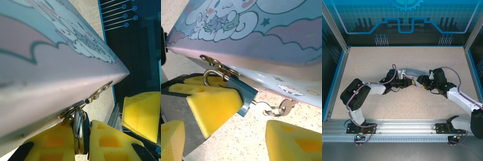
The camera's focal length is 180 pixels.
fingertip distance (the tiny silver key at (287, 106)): 15.5 centimetres
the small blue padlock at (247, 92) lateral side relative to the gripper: right
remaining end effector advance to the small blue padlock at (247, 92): 4.0 centimetres
